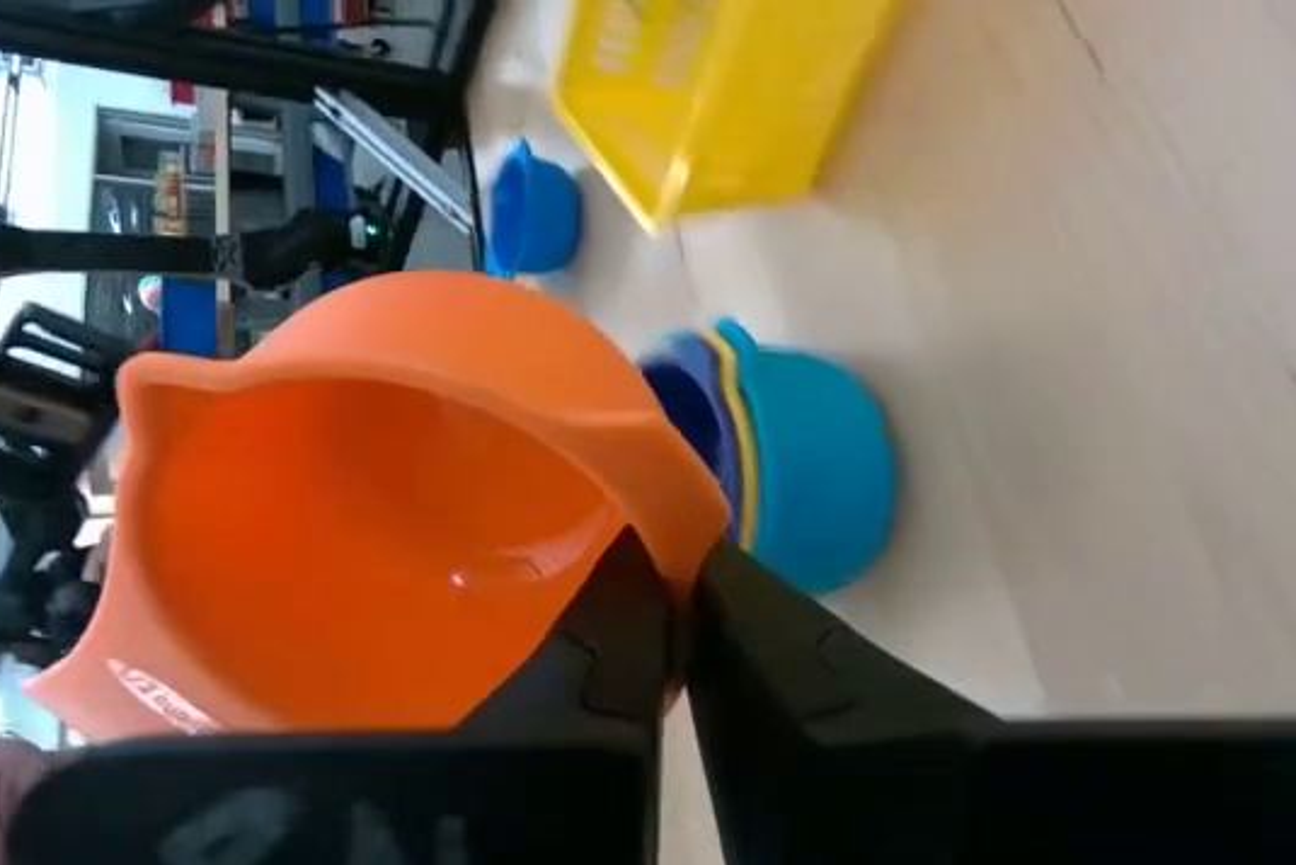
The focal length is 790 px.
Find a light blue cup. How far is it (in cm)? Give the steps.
Pixel: (822, 427)
Edge pixels: (800, 352), (838, 586)
Size in the image = sqrt((838 - 800)^2 + (586 - 352)^2) = 237 px
True size ≈ 6.6 cm
Distance from the camera = focal length * true size / size in the image = 790 * 6.6 / 237 = 22.0 cm
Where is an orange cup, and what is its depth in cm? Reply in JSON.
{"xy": [391, 473], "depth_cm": 13.1}
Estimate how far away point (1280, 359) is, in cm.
14.4
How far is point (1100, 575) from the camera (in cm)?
17.3
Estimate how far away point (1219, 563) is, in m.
0.152
